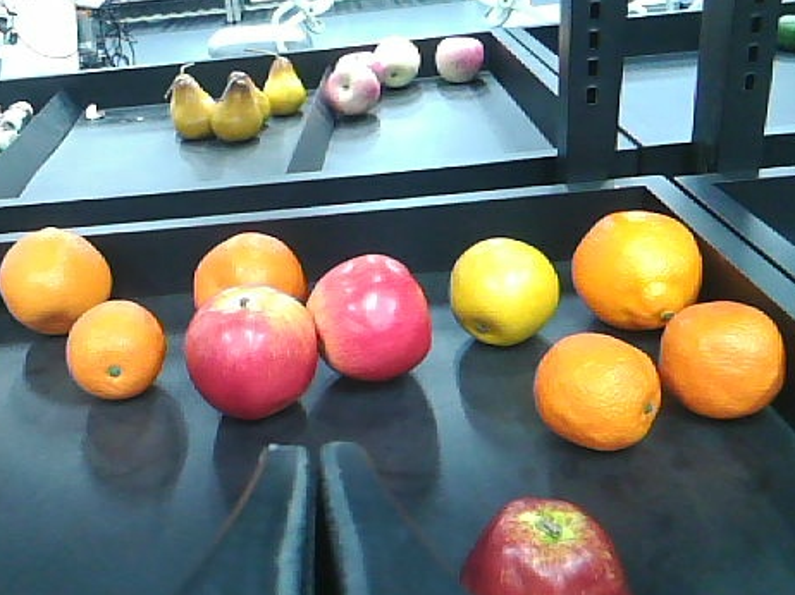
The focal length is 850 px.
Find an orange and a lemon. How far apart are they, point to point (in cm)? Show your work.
Orange: at (721, 349), depth ≈ 52.6 cm
Lemon: at (505, 284), depth ≈ 63.2 cm
Difference across the image ≈ 11.5 cm
Depth difference = 63.2 − 52.6 = 10.6 cm
Straight-line distance = √(difference across the image² + depth difference²) = √(11.5² + 10.6²) = 15.6 cm
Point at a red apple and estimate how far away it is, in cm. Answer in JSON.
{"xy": [542, 568], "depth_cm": 36.2}
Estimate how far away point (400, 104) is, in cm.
136.4
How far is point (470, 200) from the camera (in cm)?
78.2
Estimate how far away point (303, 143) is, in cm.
110.8
